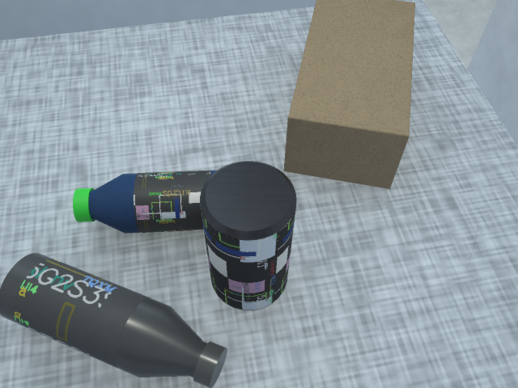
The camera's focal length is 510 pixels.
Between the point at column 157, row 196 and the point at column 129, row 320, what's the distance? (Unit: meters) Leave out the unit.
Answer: 0.112
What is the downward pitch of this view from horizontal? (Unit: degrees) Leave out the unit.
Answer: 54
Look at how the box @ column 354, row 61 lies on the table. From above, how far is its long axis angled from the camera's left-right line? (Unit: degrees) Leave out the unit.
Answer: 78
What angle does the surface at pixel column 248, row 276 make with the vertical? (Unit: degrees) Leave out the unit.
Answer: 0
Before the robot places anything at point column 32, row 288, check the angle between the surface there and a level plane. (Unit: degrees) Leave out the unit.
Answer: 13
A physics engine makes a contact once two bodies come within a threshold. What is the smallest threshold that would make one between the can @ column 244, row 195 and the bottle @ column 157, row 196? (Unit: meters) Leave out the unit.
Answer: 0.007
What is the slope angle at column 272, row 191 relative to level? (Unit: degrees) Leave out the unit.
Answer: 0
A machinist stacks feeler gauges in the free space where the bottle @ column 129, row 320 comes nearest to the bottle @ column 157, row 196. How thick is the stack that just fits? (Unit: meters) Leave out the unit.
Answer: 0.042
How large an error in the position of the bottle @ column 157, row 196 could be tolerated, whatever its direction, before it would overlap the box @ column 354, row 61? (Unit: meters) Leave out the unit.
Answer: 0.059
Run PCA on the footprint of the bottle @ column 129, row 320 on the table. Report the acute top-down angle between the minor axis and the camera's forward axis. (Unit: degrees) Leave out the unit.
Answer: 22
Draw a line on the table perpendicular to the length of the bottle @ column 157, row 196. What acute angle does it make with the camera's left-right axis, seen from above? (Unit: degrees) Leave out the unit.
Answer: 86
